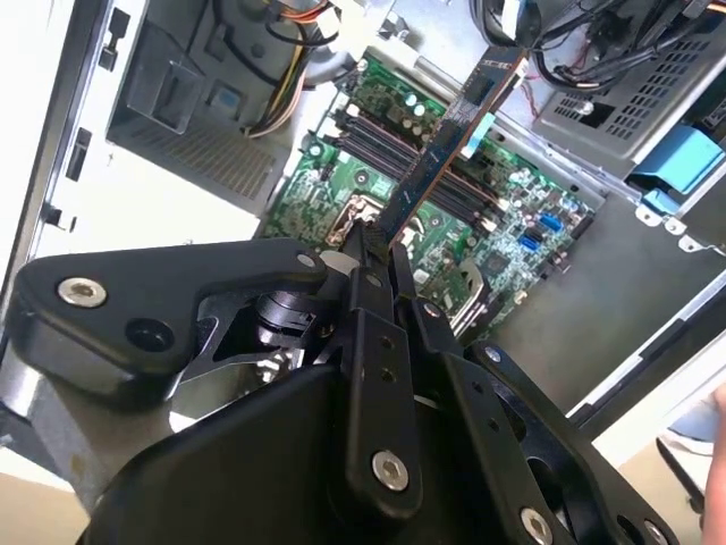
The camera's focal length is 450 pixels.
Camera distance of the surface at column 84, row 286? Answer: 6.9 centimeters
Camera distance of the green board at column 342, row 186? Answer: 37.3 centimeters
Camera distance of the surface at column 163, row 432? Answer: 6.6 centimeters
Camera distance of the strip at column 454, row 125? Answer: 14.8 centimeters
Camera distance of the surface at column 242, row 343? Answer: 10.2 centimeters
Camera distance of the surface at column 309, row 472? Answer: 6.5 centimeters
